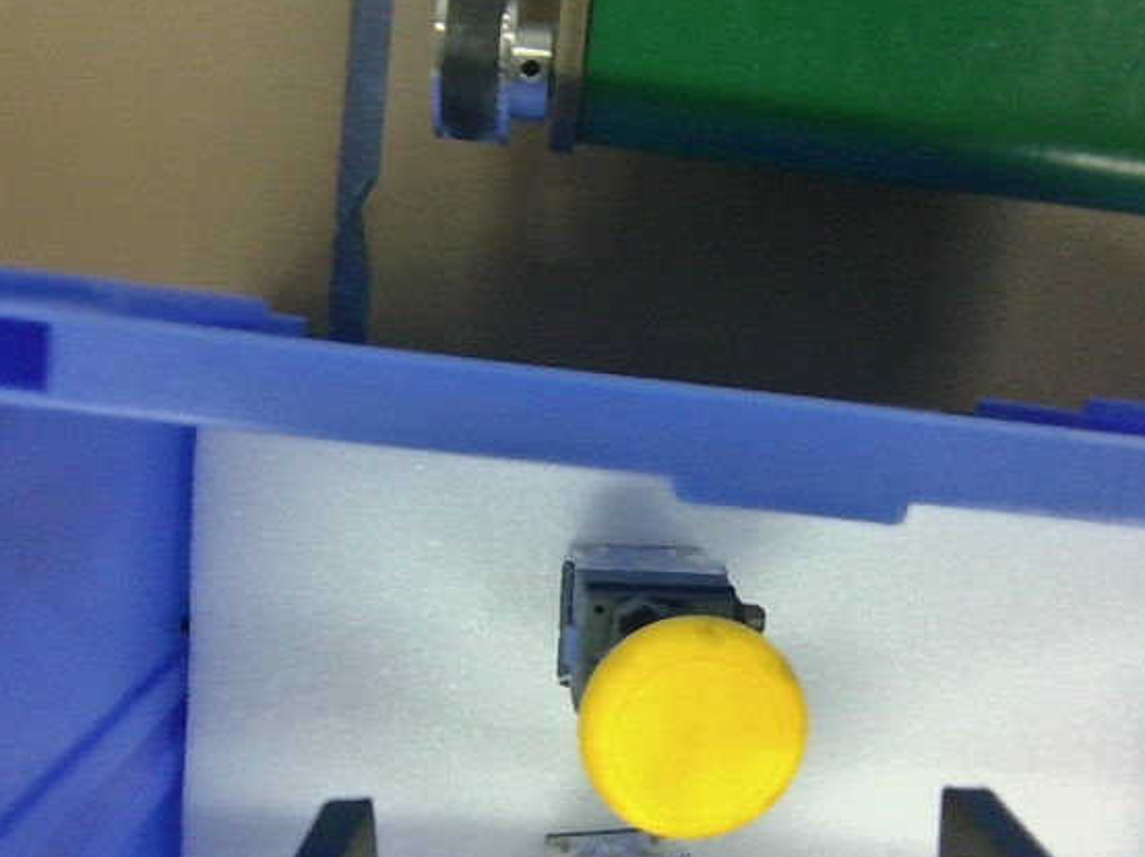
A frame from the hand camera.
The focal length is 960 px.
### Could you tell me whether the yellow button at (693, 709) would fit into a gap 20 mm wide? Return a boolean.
false

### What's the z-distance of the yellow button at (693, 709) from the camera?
Around 159 mm.

